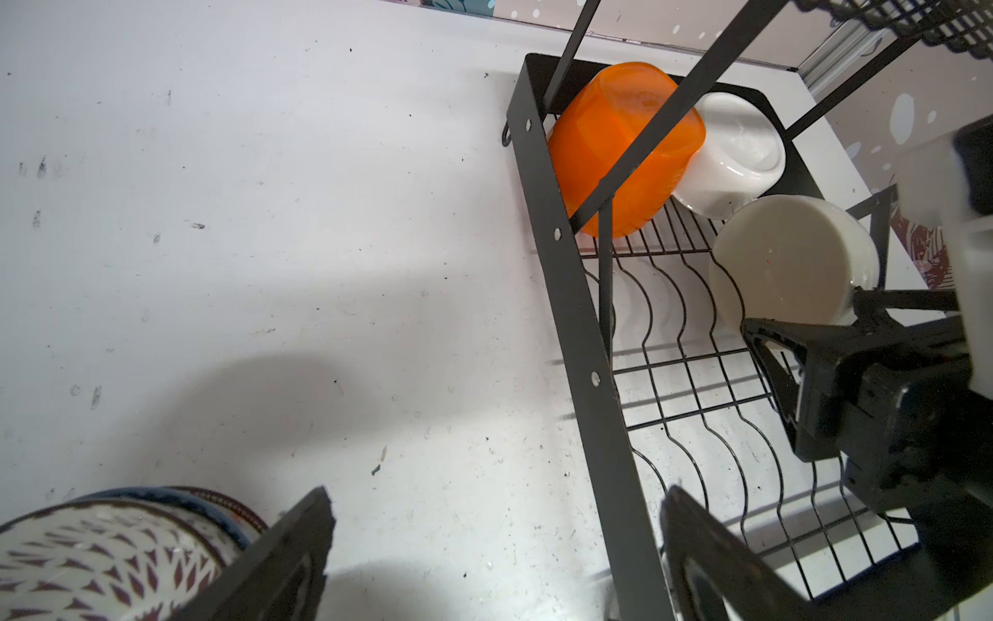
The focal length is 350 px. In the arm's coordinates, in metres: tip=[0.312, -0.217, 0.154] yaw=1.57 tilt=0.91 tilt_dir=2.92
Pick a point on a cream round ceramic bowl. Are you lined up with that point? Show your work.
Cream round ceramic bowl: at (794, 251)
Where the gripper would land if lowered straight down: (430, 485)
Gap right in the picture ≈ 0.258 m
Gap up in the picture ≈ 0.148 m
Picture right, in the arm's axes = (cos(yaw), sin(yaw)) = (cos(1.57), sin(1.57)) = (0.001, 1.000)
Picture up, in the arm's axes = (-sin(yaw), cos(yaw)) = (-1.000, 0.001)
Move = gap right × picture right + gap up × picture up = 0.258 × (0.001, 1.000) + 0.148 × (-1.000, 0.001) = (-0.148, 0.258) m
Goal = tip + move = (0.312, -0.217) + (-0.148, 0.258) = (0.164, 0.041) m
Distance to move = √((-0.148)² + 0.258²) = 0.297 m
Lined up (within 0.02 m)? 0.297 ≥ 0.02, so no
